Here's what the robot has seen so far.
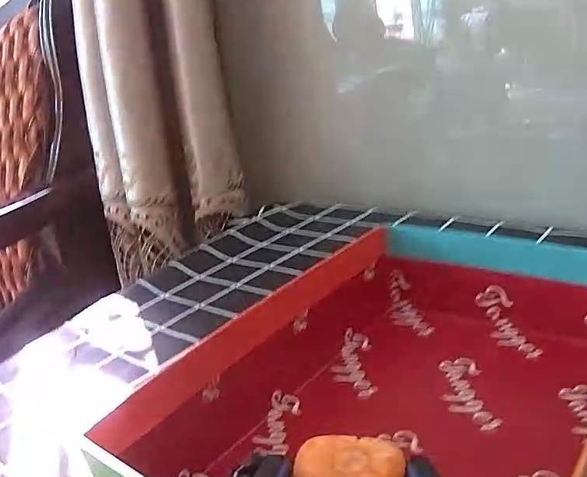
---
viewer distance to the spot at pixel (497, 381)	279 mm.
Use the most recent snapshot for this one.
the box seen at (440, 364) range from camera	305 mm.
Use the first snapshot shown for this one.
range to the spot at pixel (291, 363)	300 mm.
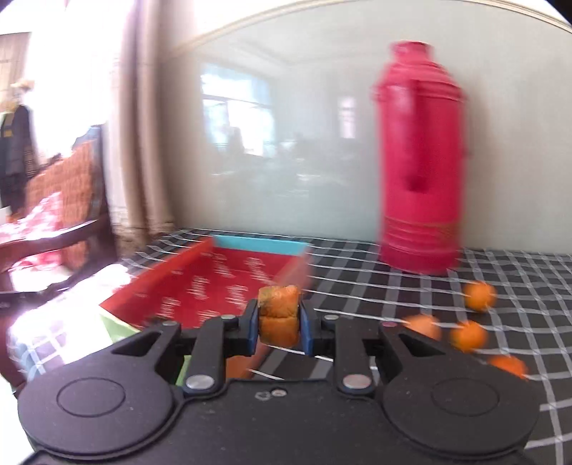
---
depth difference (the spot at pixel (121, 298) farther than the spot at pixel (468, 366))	211 mm.
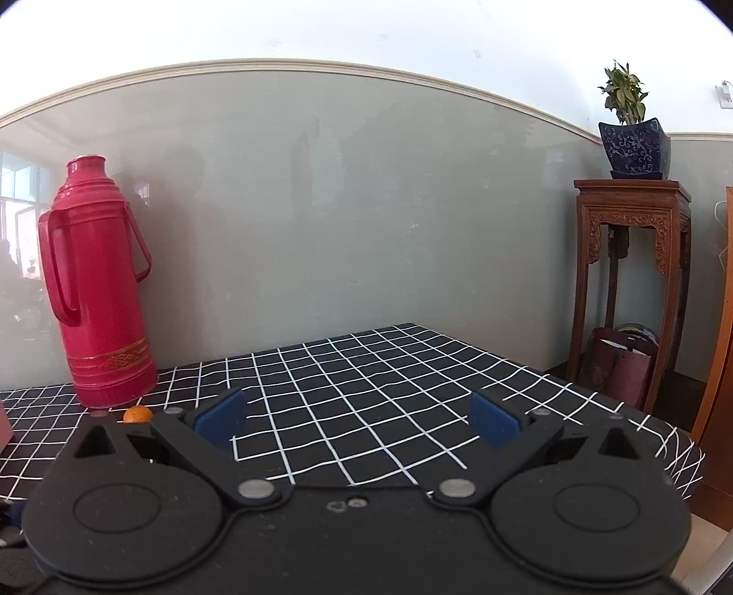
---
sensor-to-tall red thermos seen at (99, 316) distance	359 mm.
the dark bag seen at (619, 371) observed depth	674 mm.
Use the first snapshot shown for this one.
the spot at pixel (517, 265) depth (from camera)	315 mm.
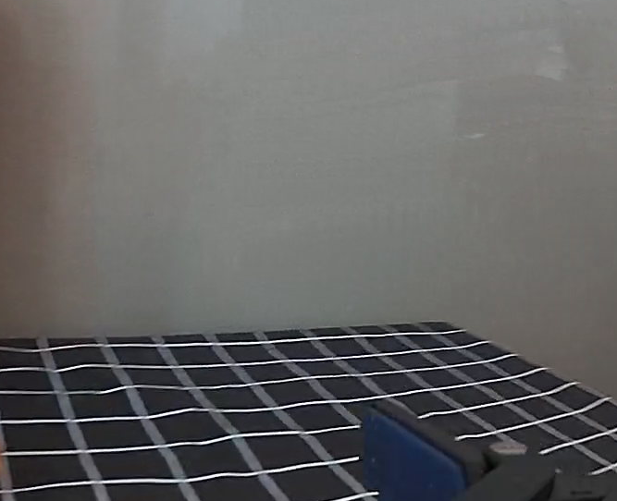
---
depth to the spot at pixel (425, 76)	667 mm.
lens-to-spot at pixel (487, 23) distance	699 mm.
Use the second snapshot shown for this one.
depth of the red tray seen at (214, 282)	388 mm.
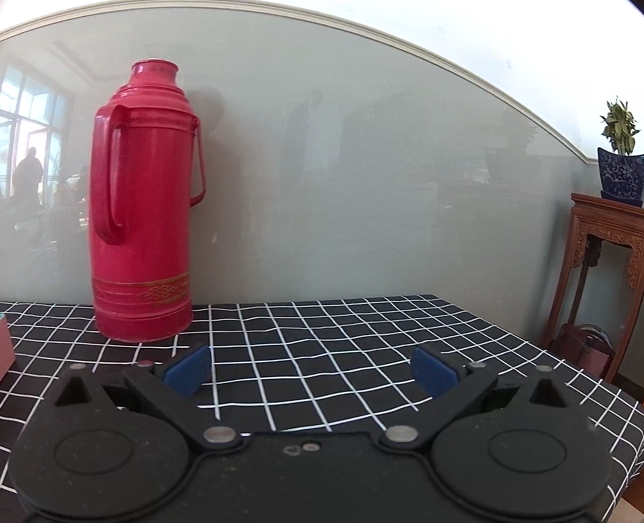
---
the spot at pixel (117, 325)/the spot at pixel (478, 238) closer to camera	The spot at pixel (117, 325).
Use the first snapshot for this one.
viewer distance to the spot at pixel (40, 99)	758 mm.
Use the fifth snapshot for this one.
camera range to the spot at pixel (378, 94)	525 mm.
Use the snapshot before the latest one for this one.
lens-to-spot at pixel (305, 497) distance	348 mm.
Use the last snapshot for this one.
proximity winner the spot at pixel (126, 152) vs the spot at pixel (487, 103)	The spot at pixel (126, 152).
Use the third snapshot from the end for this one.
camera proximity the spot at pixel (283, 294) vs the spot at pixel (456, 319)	The spot at pixel (283, 294).
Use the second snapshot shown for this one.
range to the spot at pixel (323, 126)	501 mm.
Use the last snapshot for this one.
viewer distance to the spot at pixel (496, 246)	729 mm.
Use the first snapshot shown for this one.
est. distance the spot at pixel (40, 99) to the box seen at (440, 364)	689 mm.
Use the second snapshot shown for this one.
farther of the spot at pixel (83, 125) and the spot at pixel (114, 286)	The spot at pixel (83, 125).
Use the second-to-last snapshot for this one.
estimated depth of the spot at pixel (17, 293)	508 mm.
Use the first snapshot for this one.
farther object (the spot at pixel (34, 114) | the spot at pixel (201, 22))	The spot at pixel (34, 114).
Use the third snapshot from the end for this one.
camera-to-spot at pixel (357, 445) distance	310 mm.
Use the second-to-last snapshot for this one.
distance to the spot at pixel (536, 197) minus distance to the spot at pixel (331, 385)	270 mm.
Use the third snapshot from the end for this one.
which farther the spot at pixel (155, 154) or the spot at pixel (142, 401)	The spot at pixel (155, 154).
